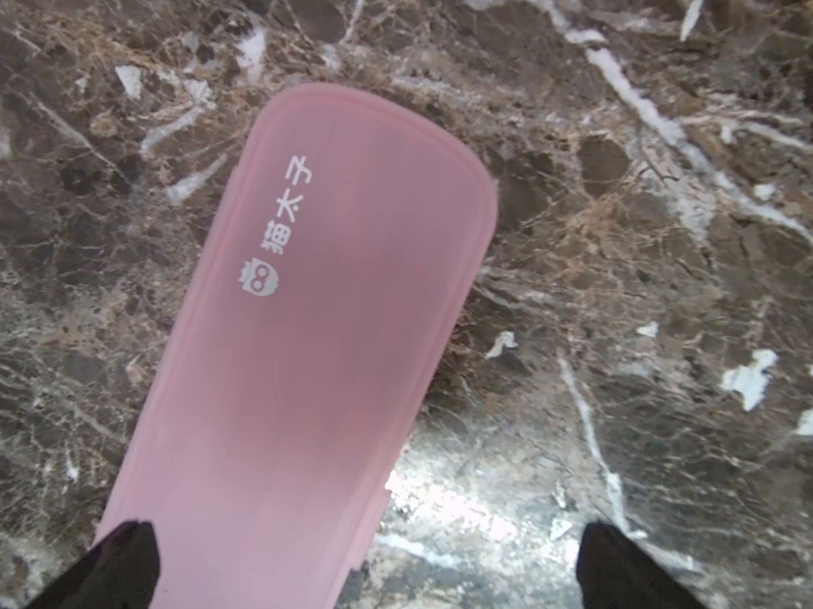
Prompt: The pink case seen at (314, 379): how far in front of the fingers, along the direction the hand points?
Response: 4.2 cm

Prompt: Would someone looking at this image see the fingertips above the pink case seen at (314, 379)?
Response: no

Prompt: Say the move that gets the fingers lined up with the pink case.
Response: left by 1.5 cm and up by 0.9 cm

